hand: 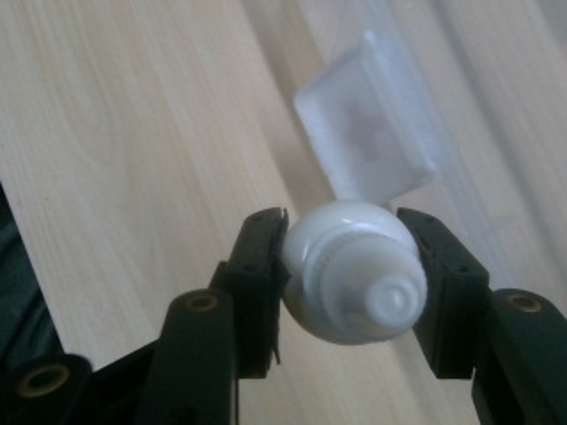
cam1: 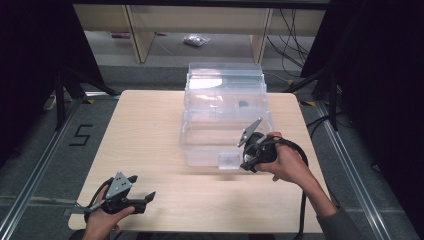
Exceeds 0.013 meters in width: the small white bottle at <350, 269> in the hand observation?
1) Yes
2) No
1) Yes
